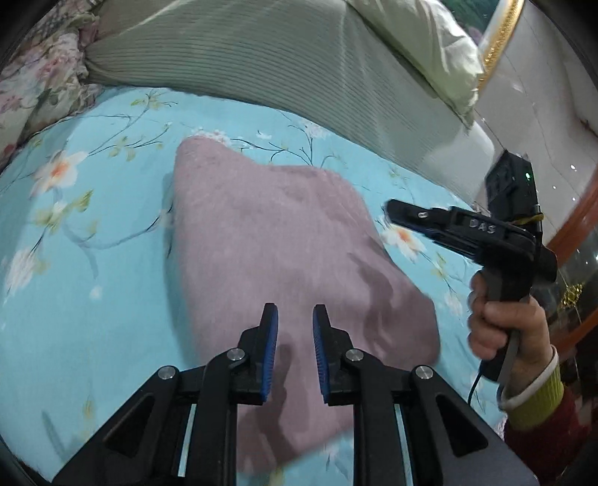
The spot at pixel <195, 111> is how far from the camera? roughly 33 centimetres
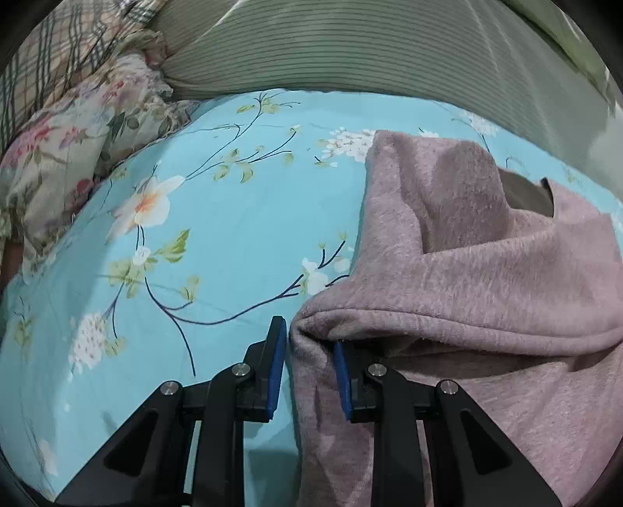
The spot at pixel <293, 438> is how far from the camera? roughly 9 centimetres
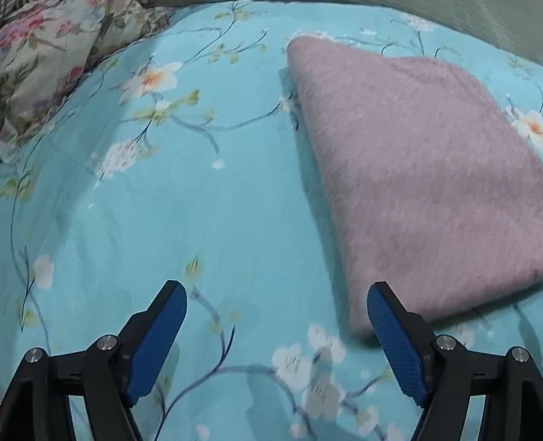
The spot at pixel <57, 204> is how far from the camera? roughly 22 centimetres
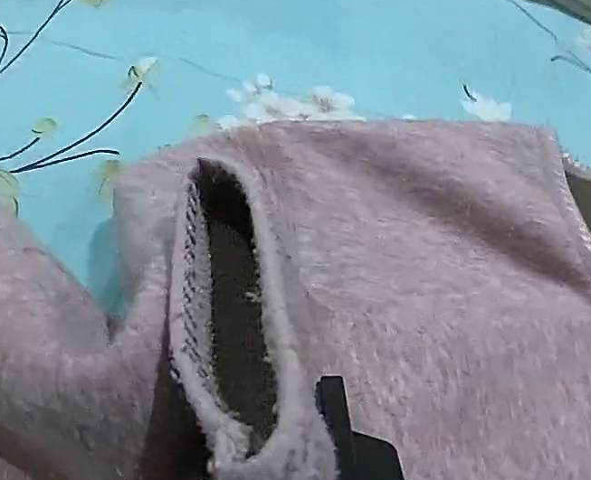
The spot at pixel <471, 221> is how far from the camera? roughly 18 centimetres
